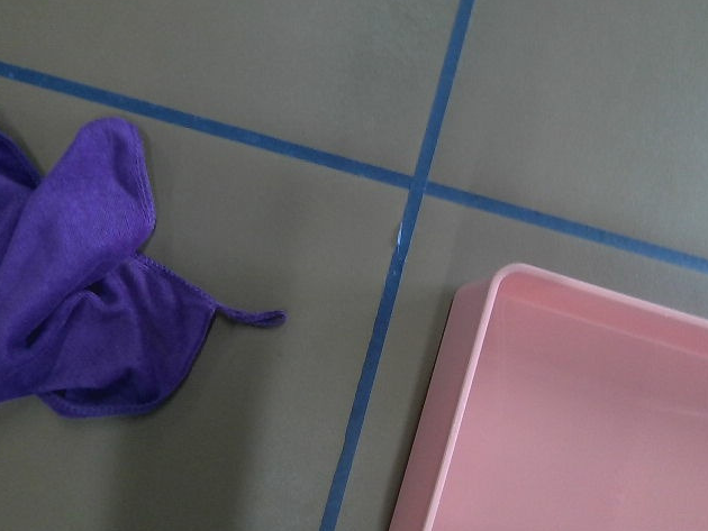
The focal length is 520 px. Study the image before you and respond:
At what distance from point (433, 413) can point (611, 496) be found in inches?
6.37

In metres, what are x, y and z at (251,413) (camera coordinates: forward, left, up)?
(0.362, 0.071, -0.103)

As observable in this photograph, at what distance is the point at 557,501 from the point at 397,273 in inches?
7.84

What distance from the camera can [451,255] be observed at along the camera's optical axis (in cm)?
37.3

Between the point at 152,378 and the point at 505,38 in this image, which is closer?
the point at 152,378

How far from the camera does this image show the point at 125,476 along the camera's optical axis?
35.6 centimetres

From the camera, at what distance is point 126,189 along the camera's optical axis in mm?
352

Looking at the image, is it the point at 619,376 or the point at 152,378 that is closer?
the point at 152,378

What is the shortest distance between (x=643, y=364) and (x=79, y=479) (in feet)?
1.33

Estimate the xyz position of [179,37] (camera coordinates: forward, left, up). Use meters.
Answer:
(0.367, 0.124, 0.161)

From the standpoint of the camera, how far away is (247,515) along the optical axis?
0.36m

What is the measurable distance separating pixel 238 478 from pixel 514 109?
32.8cm

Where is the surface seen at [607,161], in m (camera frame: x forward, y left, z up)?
(0.382, -0.187, 0.077)

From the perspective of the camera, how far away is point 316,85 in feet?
1.22

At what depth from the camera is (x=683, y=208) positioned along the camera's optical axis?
0.38 metres

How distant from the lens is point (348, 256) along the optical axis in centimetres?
36.9

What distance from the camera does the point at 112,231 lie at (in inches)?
13.36

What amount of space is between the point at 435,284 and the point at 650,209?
170 millimetres

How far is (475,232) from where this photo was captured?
37.4cm

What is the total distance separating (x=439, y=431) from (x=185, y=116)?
26.9 centimetres
